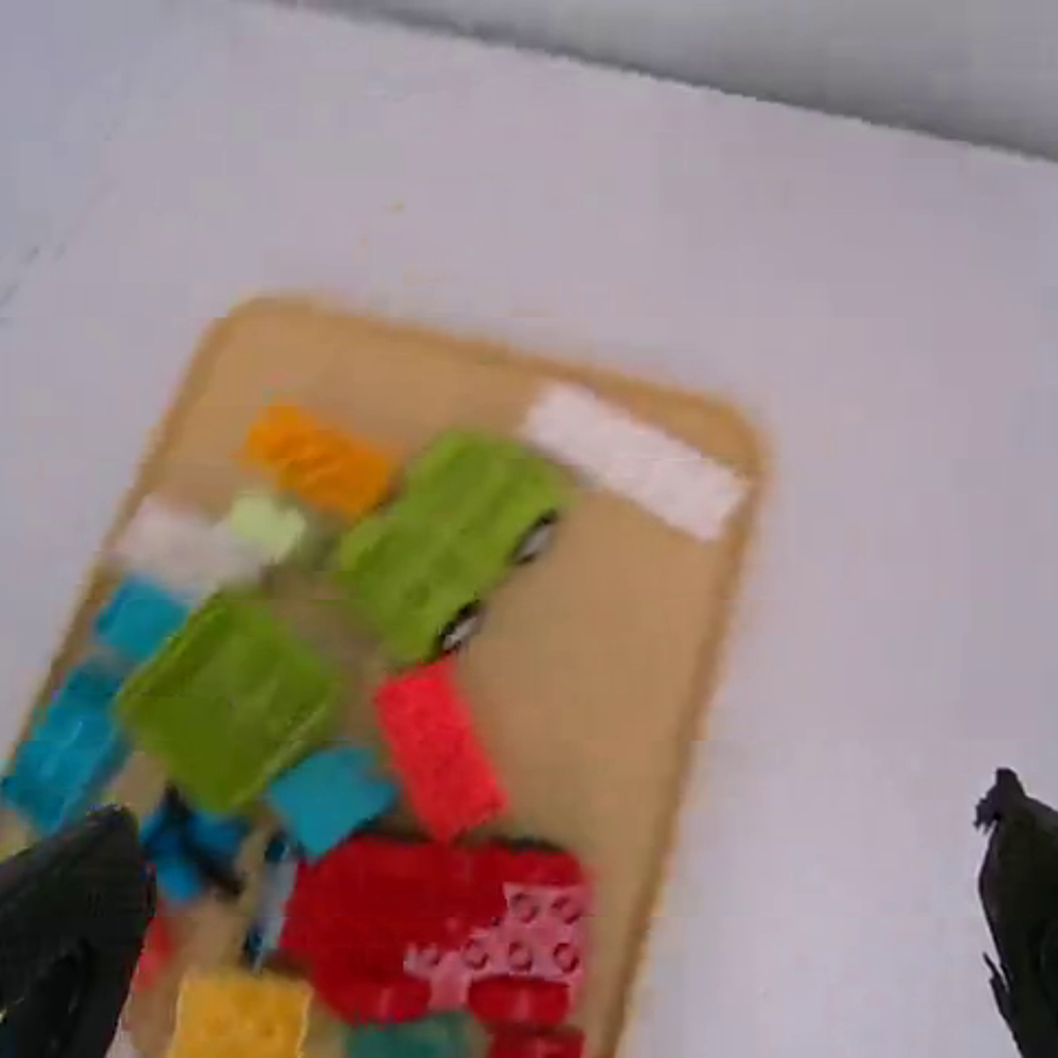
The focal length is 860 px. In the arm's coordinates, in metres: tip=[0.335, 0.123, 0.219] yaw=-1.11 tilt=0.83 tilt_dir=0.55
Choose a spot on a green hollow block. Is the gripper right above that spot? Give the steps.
Green hollow block: at (232, 702)
Where the gripper would land: (635, 865)
Gap right in the image ≈ -0.150 m
Gap up in the image ≈ 0.059 m
Image right, in the arm's axes = (cos(yaw), sin(yaw)) = (cos(-1.11), sin(-1.11)) = (0.445, -0.896)
Image up, in the arm's axes = (-sin(yaw), cos(yaw)) = (0.896, 0.445)
Move = gap right · image right + gap up · image up = -0.150 · (0.445, -0.896) + 0.059 · (0.896, 0.445) = (-0.014, 0.161) m
Goal = tip + move = (0.335, 0.123) + (-0.014, 0.161) = (0.321, 0.284) m
Length of the move = √((-0.014)² + 0.161²) = 0.162 m
Lined up (within 0.02 m)? 0.162 ≥ 0.02, so no
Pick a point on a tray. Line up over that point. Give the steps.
Tray: at (611, 642)
Where the gripper would land: (635, 865)
Gap right in the image ≈ -0.007 m
Gap up in the image ≈ 0.086 m
Image right, in the arm's axes = (cos(yaw), sin(yaw)) = (cos(-1.11), sin(-1.11)) = (0.445, -0.896)
Image up, in the arm's axes = (-sin(yaw), cos(yaw)) = (0.896, 0.445)
Move = gap right · image right + gap up · image up = -0.007 · (0.445, -0.896) + 0.086 · (0.896, 0.445) = (0.074, 0.045) m
Goal = tip + move = (0.335, 0.123) + (0.074, 0.045) = (0.409, 0.168) m
Length of the move = √(0.074² + 0.045²) = 0.087 m
Lined up to begin with (within 0.02 m)? 0.087 ≥ 0.02, so no
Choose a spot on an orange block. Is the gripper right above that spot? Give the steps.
Orange block: at (318, 461)
Where the gripper would land: (635, 865)
Gap right in the image ≈ -0.127 m
Gap up in the image ≈ 0.160 m
Image right, in the arm's axes = (cos(yaw), sin(yaw)) = (cos(-1.11), sin(-1.11)) = (0.445, -0.896)
Image up, in the arm's axes = (-sin(yaw), cos(yaw)) = (0.896, 0.445)
Move = gap right · image right + gap up · image up = -0.127 · (0.445, -0.896) + 0.160 · (0.896, 0.445) = (0.087, 0.185) m
Goal = tip + move = (0.335, 0.123) + (0.087, 0.185) = (0.422, 0.308) m
Length of the move = √(0.087² + 0.185²) = 0.204 m
Lined up (within 0.02 m)? 0.204 ≥ 0.02, so no
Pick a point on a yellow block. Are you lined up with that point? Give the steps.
Yellow block: at (241, 1019)
Where the gripper would land: (635, 865)
Gap right in the image ≈ -0.140 m
Gap up in the image ≈ -0.051 m
Image right, in the arm's axes = (cos(yaw), sin(yaw)) = (cos(-1.11), sin(-1.11)) = (0.445, -0.896)
Image up, in the arm's axes = (-sin(yaw), cos(yaw)) = (0.896, 0.445)
Move = gap right · image right + gap up · image up = -0.140 · (0.445, -0.896) + (-0.051) · (0.896, 0.445) = (-0.108, 0.103) m
Goal = tip + move = (0.335, 0.123) + (-0.108, 0.103) = (0.227, 0.226) m
Length of the move = √((-0.108)² + 0.103²) = 0.149 m
Lined up (within 0.02 m)? 0.149 ≥ 0.02, so no
